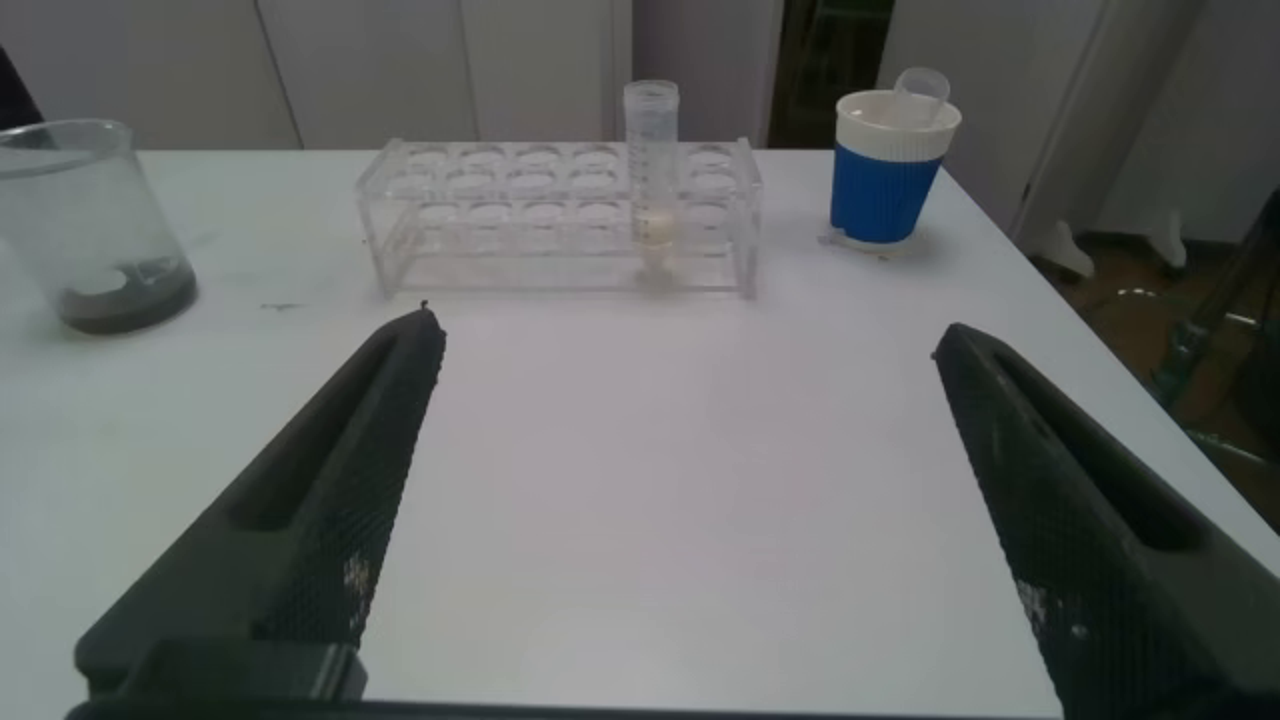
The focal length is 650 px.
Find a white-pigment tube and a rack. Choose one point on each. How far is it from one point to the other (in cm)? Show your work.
White-pigment tube: at (651, 163), depth: about 37.3 cm
Rack: at (561, 211), depth: about 39.2 cm
Gap in the image plane: about 5.9 cm
Depth gap = 39.2 - 37.3 = 1.9 cm
Total distance = sqrt(gap in the image plane^2 + depth gap^2) = sqrt(5.9^2 + 1.9^2) = 6.2 cm
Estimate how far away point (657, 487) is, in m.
0.294
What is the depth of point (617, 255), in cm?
41.8
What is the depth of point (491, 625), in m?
0.244
